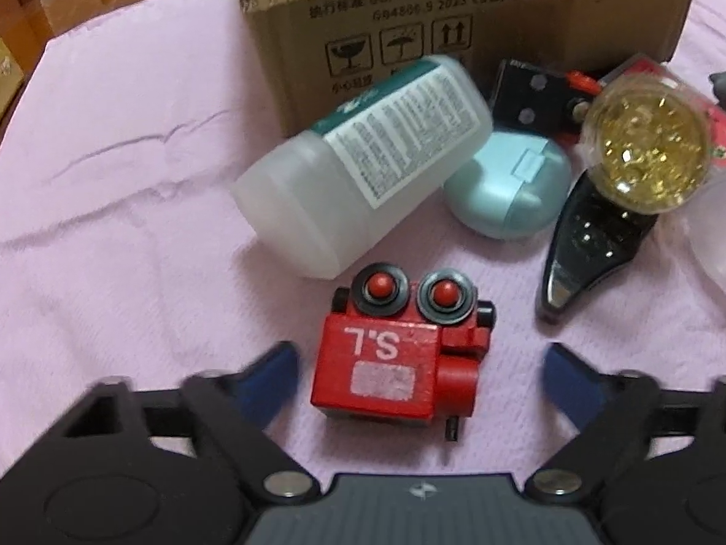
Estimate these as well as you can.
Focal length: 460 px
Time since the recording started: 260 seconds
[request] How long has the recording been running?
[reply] It has been running for 260 seconds.
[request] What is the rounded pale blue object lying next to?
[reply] It is lying next to a translucent white bottle with a printed label.
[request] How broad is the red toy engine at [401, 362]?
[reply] Roughly 2.0 inches.
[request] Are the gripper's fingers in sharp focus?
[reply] No, the gripper's fingers look blurry compared with the objects beyond them.
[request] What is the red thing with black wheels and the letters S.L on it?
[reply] It looks like a small toy train engine tipped onto its side.
